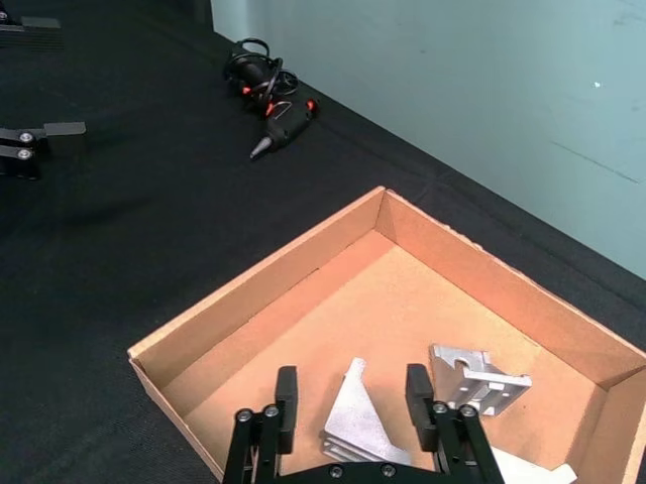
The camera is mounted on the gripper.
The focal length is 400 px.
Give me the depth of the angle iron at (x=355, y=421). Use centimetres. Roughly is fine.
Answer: about 18 cm
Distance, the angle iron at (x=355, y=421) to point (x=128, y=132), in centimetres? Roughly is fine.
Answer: about 33 cm
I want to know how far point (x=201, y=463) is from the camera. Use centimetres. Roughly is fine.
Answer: about 19 cm
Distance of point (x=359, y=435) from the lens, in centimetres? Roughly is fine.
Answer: about 17 cm
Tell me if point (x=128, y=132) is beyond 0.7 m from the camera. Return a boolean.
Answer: false
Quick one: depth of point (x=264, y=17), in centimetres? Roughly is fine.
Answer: about 87 cm
